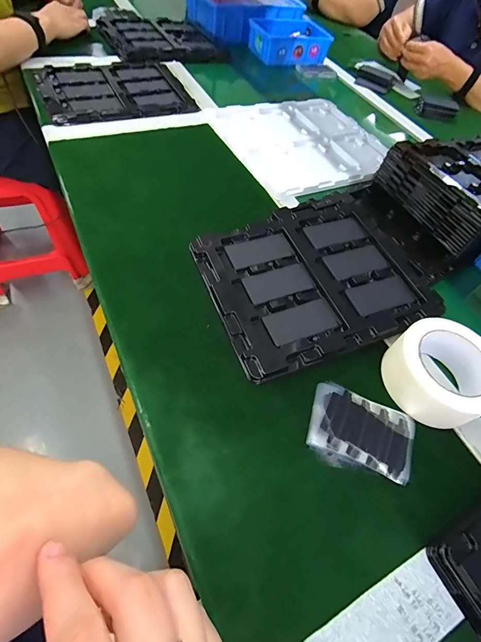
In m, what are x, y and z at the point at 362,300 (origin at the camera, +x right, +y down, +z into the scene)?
(0.157, -0.027, 0.433)

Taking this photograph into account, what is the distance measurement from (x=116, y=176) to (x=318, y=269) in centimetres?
35.7

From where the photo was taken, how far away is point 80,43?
809mm

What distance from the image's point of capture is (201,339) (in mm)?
397

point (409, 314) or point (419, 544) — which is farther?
point (409, 314)

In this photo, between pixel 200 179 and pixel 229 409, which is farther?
pixel 200 179

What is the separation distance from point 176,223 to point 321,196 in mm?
262

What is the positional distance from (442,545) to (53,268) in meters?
1.30

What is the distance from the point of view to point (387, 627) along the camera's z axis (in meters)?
0.27

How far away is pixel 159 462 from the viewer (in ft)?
1.04

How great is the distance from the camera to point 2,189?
3.176ft

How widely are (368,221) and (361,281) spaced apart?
0.13 meters

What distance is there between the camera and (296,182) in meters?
0.59

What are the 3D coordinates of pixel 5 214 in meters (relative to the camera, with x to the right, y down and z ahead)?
(-0.948, -0.429, 1.359)

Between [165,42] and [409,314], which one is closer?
[409,314]

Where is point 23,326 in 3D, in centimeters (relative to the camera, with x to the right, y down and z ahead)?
(-80.2, 2.2, 124.6)

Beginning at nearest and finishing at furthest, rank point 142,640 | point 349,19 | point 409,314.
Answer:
1. point 142,640
2. point 409,314
3. point 349,19

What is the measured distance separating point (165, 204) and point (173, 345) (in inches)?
9.72

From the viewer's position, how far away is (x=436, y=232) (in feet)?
1.85

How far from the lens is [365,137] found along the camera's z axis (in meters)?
0.74

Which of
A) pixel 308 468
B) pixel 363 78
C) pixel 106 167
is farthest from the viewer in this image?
pixel 363 78

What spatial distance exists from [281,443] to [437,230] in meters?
0.45

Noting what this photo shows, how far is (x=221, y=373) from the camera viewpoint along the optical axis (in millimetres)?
378
